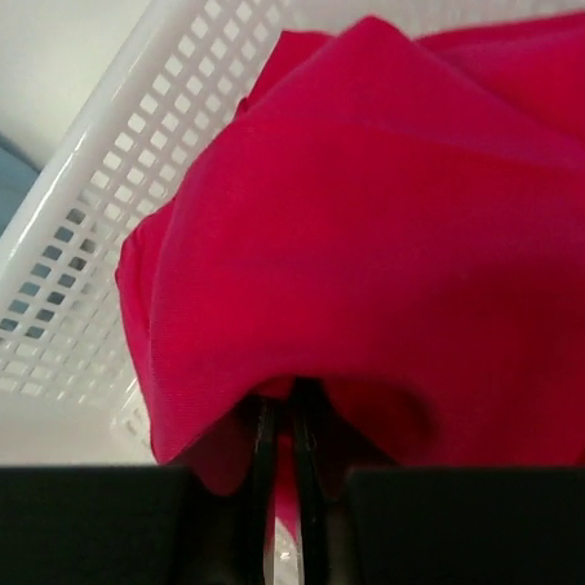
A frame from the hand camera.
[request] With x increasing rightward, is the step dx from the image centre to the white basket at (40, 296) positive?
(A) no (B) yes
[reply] A
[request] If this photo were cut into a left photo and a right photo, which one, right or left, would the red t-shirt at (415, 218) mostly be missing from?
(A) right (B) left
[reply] B
